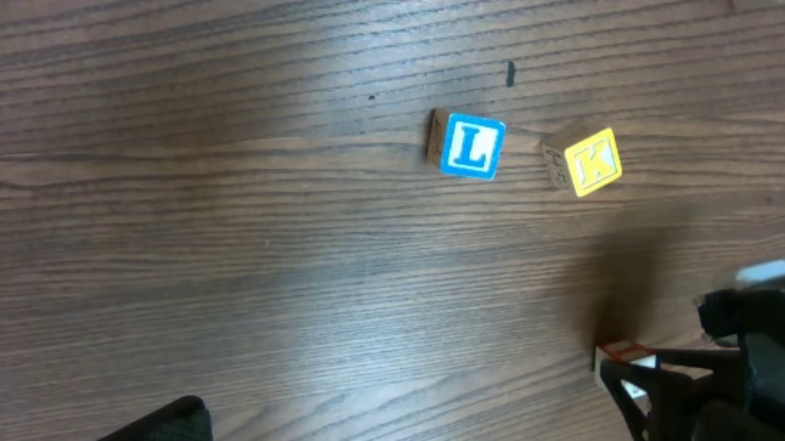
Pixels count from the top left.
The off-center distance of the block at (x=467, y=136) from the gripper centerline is 1.1 cm to the right.
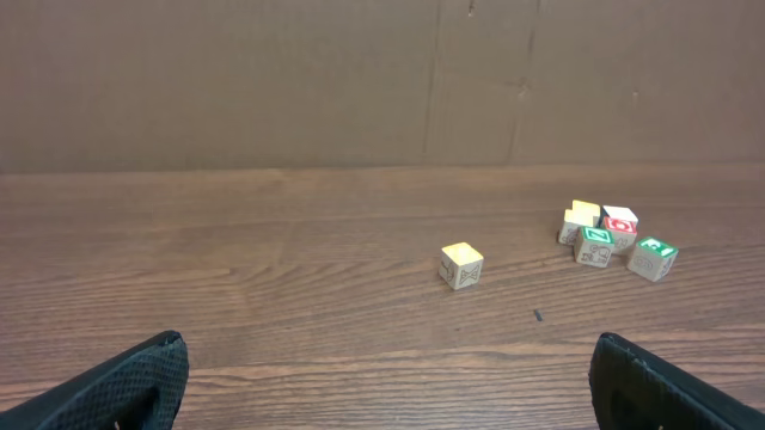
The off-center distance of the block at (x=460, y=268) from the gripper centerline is 7.0 cm to the right.
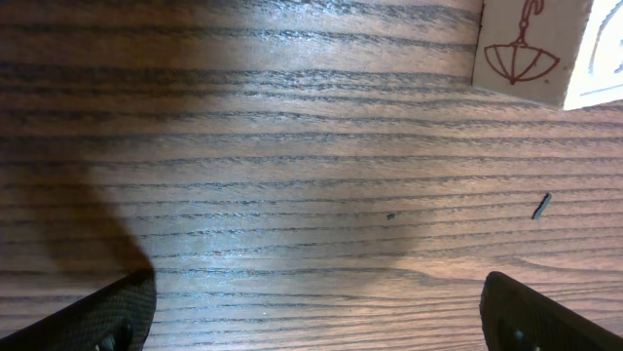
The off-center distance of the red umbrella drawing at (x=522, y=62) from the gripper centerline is 5.5 cm to the right.
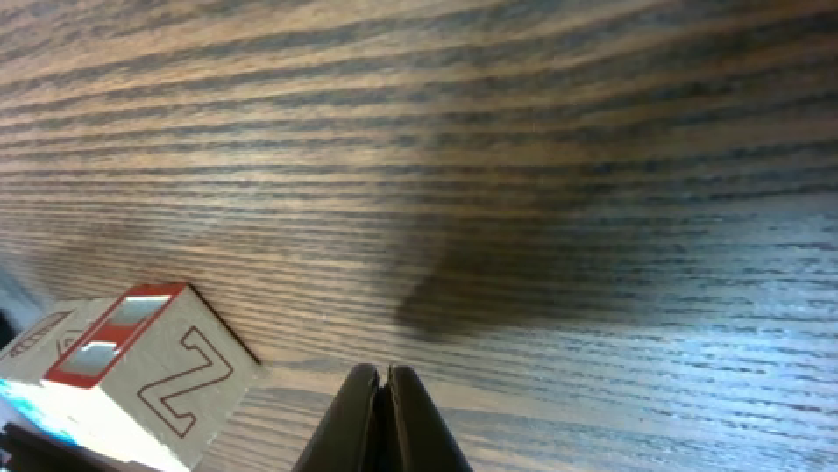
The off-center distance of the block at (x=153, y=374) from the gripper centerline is 4.9 cm to the left.
